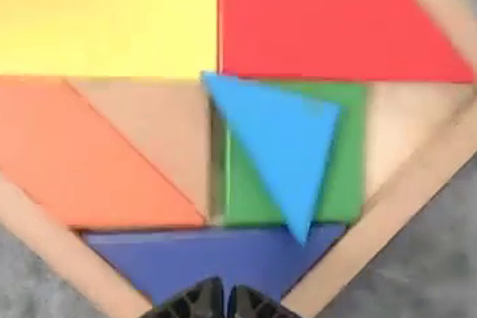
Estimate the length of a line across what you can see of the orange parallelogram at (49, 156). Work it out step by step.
True size ≈ 2.6 cm
Endpoints: (21, 187), (94, 110)
Size in the image = √((94 − 21)² + (187 − 110)²) = 106 px
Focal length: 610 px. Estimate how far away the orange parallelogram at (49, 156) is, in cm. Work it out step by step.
Distance = focal length × true size / size in the image = 610 × 2.6 / 106 = 15.0 cm
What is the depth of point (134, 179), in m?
0.154
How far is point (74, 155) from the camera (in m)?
0.150
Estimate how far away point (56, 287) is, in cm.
16.5
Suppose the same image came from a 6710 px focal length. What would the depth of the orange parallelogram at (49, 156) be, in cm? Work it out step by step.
Distance = focal length × true size / size in the image = 6710 × 2.6 / 106 = 164.6 cm
